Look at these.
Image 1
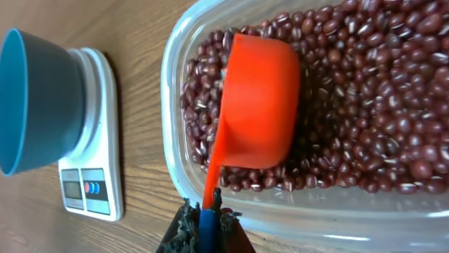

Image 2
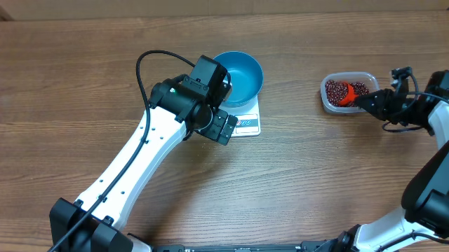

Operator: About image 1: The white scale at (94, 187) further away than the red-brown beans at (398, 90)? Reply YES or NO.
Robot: YES
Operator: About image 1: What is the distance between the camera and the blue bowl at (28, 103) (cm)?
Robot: 26.8 cm
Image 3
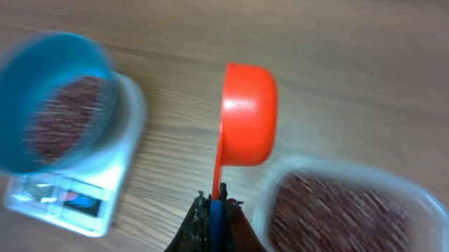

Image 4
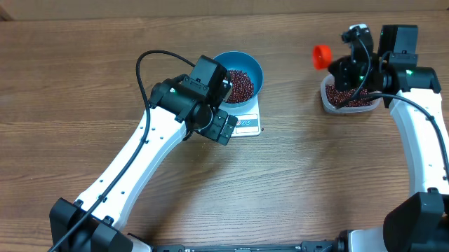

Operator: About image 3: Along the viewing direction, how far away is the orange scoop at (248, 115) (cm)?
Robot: 11.5 cm
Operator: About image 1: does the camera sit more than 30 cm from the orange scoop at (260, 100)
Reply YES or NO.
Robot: NO
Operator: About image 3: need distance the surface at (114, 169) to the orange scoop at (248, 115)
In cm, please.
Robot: 25.2 cm
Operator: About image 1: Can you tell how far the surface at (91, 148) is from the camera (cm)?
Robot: 35.2 cm
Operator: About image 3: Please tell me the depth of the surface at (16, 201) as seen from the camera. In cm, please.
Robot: 32.0 cm
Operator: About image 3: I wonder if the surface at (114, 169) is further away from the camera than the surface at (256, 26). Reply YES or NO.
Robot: NO
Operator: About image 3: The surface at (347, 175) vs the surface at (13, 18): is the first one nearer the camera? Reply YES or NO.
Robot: YES
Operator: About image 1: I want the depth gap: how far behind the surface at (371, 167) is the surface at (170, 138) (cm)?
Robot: 3.2 cm
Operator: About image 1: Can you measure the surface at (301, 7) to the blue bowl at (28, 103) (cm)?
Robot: 25.6 cm
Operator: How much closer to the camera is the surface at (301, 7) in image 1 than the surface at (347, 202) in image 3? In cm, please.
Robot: 9.2 cm
